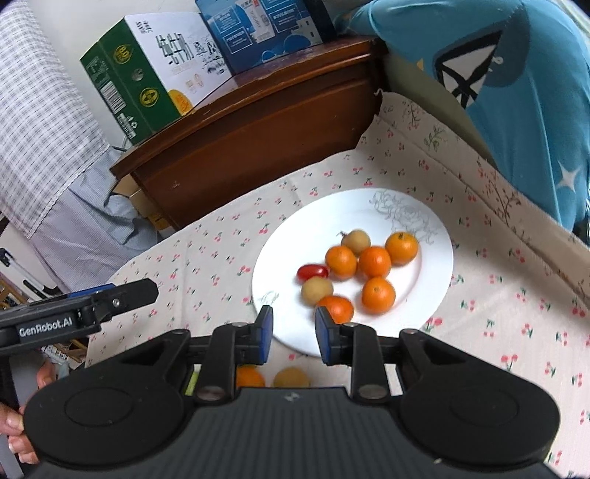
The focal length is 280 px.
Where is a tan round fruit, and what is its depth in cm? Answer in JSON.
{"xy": [317, 291], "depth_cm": 23.8}
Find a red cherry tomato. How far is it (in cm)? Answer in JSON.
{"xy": [313, 272], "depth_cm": 25.8}
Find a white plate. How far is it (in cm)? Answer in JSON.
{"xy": [435, 254], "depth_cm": 22.8}
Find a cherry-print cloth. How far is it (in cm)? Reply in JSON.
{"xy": [498, 313], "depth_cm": 17.2}
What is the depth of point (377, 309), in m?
0.212
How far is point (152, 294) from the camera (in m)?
0.181
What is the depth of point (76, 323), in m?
0.113
